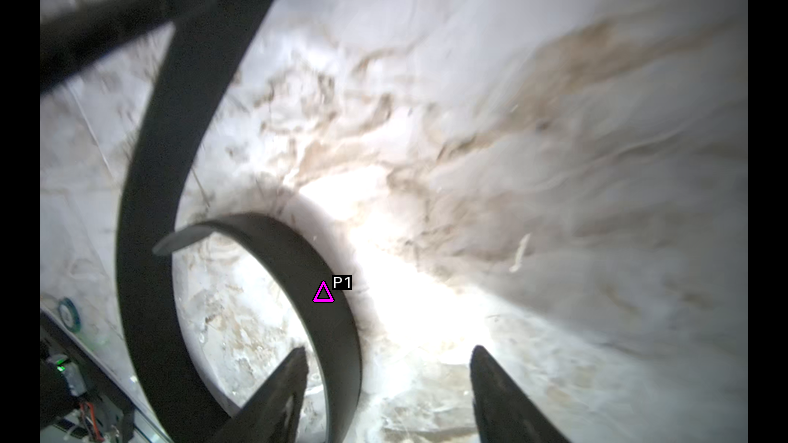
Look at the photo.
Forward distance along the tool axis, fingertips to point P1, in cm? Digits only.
4.4

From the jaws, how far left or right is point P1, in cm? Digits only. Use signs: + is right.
-3.7

